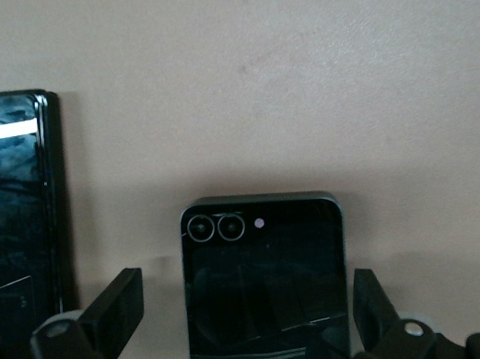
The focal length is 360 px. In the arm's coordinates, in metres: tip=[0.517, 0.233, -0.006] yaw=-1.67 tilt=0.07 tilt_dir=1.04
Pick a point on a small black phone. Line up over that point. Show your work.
Small black phone: pixel (263, 275)
Going straight down, the gripper lands at: (248, 276)
Offset right in the image ≈ 0.008 m
Offset up in the image ≈ 0.006 m
Image right, in the arm's axes = (cos(yaw), sin(yaw)) = (cos(-1.67), sin(-1.67)) = (-0.099, -0.995)
Image up, in the arm's axes = (-sin(yaw), cos(yaw)) = (0.995, -0.099)
Move = offset right · image right + offset up · image up = 0.008 · (-0.099, -0.995) + 0.006 · (0.995, -0.099) = (0.005, -0.009) m
New position = tip + move = (0.517, 0.233) + (0.005, -0.009) = (0.522, 0.224) m
Length of the move = √(0.005² + (-0.009)²) = 0.010 m
Already lined up (within 0.02 m)? 0.010 < 0.02, so yes
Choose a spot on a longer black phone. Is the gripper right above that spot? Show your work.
Longer black phone: pixel (15, 202)
Going straight down, the gripper lands at: (248, 276)
Offset right in the image ≈ -0.104 m
Offset up in the image ≈ 0.037 m
Image right, in the arm's axes = (cos(yaw), sin(yaw)) = (cos(-1.67), sin(-1.67)) = (-0.099, -0.995)
Image up, in the arm's axes = (-sin(yaw), cos(yaw)) = (0.995, -0.099)
Move = offset right · image right + offset up · image up = -0.104 · (-0.099, -0.995) + 0.037 · (0.995, -0.099) = (0.047, 0.100) m
New position = tip + move = (0.517, 0.233) + (0.047, 0.100) = (0.564, 0.333) m
Length of the move = √(0.047² + 0.100²) = 0.110 m
Lined up (within 0.02 m)? 0.110 ≥ 0.02, so no
